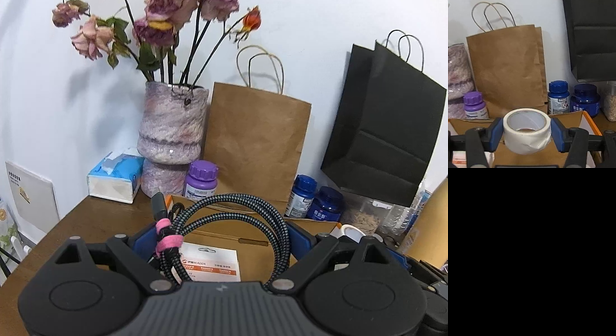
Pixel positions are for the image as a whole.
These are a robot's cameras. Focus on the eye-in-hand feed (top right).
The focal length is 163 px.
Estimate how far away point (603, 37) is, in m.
0.330
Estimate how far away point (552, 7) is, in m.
0.427
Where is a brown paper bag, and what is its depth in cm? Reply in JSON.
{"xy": [509, 67], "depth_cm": 41.7}
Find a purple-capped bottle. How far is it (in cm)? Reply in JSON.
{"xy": [475, 105], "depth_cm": 41.5}
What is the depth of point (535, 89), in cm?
42.8
